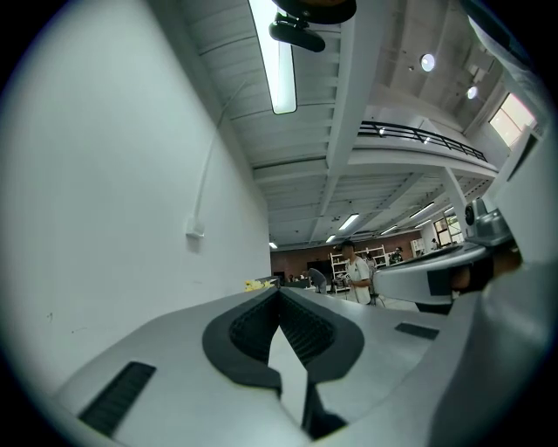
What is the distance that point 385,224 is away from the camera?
13.846 feet

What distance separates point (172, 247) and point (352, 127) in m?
1.728

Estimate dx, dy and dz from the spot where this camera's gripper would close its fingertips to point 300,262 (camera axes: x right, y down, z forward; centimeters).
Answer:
(83.5, 138.9, 478.0)

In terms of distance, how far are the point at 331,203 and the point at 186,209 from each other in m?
3.149

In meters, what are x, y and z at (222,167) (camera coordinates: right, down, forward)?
(-0.447, -0.464, 0.964)

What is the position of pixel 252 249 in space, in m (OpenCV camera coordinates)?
(-0.302, 0.286, 1.502)

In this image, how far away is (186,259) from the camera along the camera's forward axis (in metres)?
0.524

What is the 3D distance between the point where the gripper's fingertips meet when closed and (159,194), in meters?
0.591

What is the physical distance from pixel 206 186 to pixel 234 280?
0.720 metres

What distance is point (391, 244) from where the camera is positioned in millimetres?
4138

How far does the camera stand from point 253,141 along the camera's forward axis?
1436mm

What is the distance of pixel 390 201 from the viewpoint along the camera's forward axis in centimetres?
291.6

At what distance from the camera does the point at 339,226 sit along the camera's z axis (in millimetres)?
4012

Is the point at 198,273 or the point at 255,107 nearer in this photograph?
the point at 198,273

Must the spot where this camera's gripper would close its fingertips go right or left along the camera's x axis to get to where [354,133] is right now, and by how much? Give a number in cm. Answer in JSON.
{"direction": "right", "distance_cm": 79.7}

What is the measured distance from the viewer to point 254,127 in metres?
1.249

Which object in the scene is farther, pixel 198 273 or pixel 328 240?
pixel 328 240

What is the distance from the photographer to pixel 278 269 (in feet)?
16.217

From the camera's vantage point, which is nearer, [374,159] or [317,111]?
[317,111]

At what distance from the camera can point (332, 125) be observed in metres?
1.222

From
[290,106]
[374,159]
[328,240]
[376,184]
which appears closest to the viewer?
[290,106]

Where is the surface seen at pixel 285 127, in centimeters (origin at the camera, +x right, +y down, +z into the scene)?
(8.1, -110.3, 128.3)

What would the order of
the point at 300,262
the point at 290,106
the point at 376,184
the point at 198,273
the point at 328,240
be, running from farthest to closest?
1. the point at 300,262
2. the point at 328,240
3. the point at 376,184
4. the point at 290,106
5. the point at 198,273

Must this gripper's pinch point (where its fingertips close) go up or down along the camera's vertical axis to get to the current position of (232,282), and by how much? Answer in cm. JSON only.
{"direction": "down", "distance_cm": 38.7}

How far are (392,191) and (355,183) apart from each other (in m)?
1.357

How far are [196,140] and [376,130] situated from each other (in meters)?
3.125

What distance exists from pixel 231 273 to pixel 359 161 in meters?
2.029
